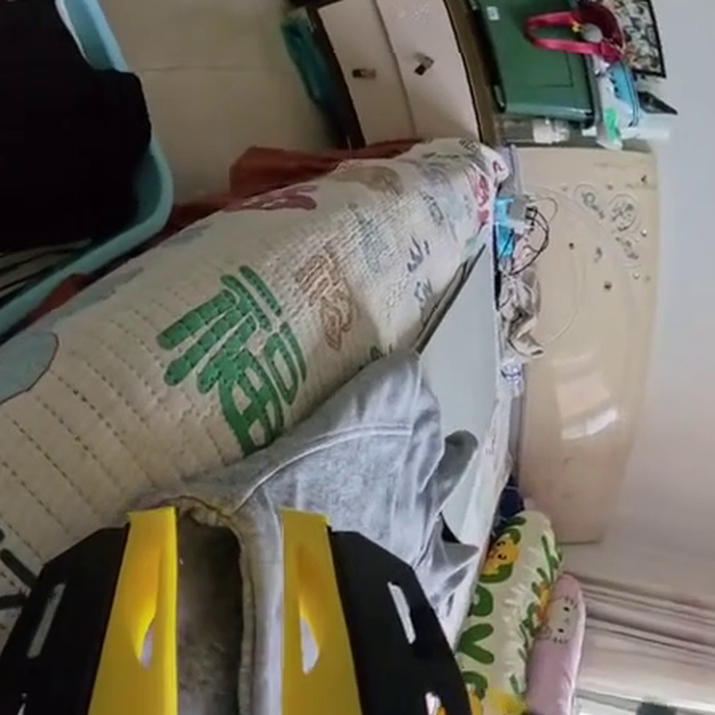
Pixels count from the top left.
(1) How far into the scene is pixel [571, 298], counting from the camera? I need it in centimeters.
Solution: Looks like 191.1 cm.
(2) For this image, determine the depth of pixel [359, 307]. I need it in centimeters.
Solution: Maybe 41.1 cm.
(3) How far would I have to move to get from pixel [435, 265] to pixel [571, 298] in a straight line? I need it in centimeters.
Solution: They're about 146.1 cm apart.
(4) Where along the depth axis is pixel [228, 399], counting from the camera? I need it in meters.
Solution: Somewhere near 0.226 m.
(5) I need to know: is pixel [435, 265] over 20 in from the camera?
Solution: yes
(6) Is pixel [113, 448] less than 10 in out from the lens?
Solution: yes
